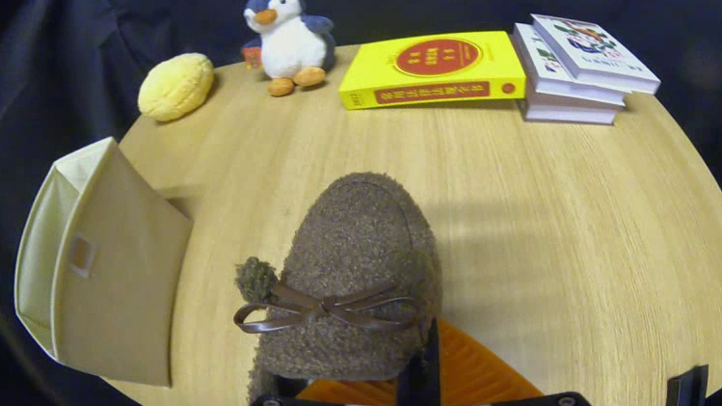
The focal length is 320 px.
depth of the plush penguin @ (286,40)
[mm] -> 450 millimeters.
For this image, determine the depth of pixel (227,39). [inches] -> 27.9 inches.
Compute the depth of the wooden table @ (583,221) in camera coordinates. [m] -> 0.284 meters.
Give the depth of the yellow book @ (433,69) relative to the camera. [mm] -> 399 millimeters.
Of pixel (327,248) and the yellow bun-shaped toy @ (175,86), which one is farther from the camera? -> The yellow bun-shaped toy @ (175,86).
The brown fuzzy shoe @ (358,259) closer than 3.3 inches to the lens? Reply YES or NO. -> NO.
